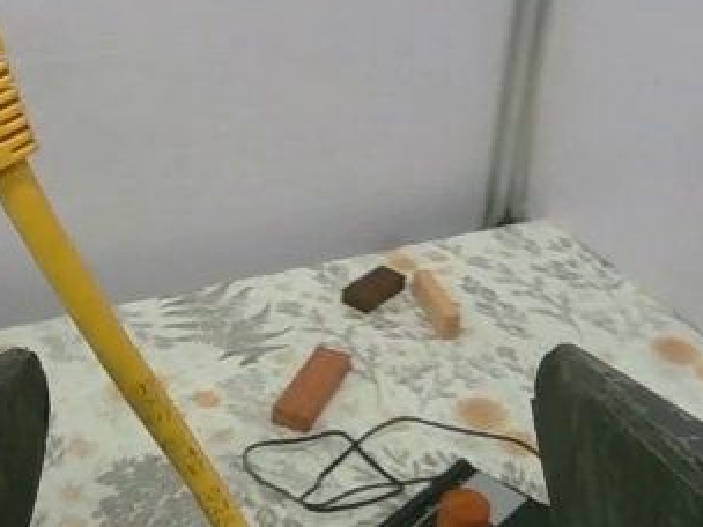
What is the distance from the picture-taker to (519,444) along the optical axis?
2.452 feet

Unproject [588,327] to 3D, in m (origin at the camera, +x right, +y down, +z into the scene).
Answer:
(0.207, 0.056, 0.897)

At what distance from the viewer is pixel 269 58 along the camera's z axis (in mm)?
881

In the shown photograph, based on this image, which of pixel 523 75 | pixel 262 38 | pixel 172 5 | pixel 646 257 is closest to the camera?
pixel 172 5

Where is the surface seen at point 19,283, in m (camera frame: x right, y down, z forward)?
(-0.295, 0.017, 0.872)

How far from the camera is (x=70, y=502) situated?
0.66m

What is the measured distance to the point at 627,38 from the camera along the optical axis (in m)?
0.89

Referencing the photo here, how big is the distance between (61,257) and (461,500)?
48.4cm

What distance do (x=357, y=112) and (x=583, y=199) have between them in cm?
23.9

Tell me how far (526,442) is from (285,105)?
1.220 ft

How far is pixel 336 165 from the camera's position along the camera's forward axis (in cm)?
97.1

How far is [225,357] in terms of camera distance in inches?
32.07

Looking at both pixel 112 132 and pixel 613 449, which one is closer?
pixel 613 449

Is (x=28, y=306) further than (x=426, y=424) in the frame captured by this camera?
Yes

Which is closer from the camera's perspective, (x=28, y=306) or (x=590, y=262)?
(x=28, y=306)

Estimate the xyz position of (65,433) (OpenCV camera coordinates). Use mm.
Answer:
(-210, 124, 724)

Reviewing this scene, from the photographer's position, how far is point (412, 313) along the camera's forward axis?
88.8 centimetres

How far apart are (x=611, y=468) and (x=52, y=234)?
83mm

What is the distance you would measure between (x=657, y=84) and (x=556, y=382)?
31.00 inches

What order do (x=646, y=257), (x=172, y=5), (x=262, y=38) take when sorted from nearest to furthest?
1. (x=172, y=5)
2. (x=262, y=38)
3. (x=646, y=257)

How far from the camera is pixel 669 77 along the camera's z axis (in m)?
0.86

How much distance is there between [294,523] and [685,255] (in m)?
0.44

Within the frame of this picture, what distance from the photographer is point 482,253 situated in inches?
38.89
